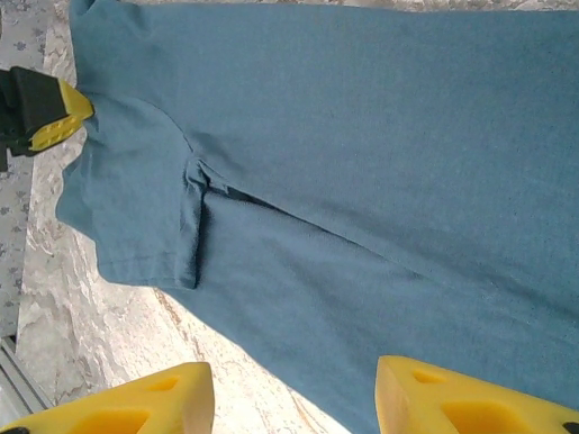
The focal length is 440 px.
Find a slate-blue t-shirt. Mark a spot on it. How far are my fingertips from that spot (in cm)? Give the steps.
Where the fingertips would meet: pixel (294, 380), depth ~ 9.3 cm
Slate-blue t-shirt: pixel (400, 146), depth ~ 22.1 cm
Forward = object depth - fingertip depth = 22.1 - 9.3 = 12.8 cm
Right of the fingertips ~ 5.5 cm
Down from the fingertips ~ -6.9 cm
Total distance = sqrt(forward**2 + right**2 + down**2) = sqrt(12.8**2 + 5.5**2 + (-6.9)**2) = 15.5 cm
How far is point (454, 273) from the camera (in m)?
0.201
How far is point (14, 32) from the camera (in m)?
0.587
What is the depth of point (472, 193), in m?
0.197
